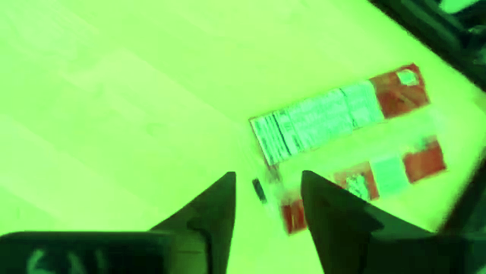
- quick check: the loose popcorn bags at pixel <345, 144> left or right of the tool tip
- right
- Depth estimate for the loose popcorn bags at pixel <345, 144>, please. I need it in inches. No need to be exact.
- 8 inches
